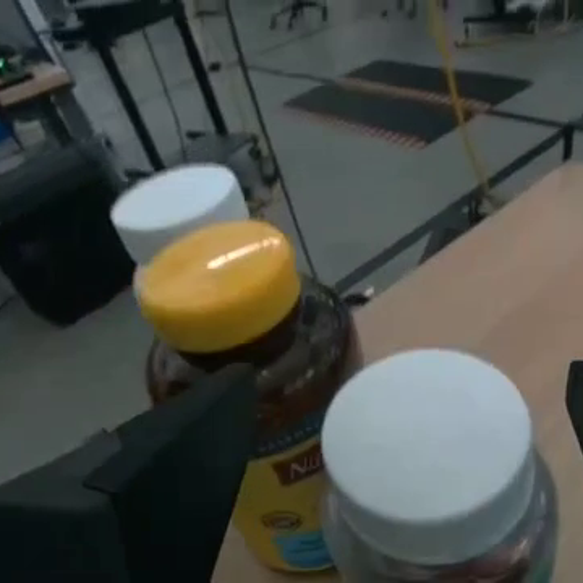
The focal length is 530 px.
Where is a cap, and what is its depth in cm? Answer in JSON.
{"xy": [428, 431], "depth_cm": 11.7}
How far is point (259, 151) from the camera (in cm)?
296.3
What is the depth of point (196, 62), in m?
2.761
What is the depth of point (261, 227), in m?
0.167
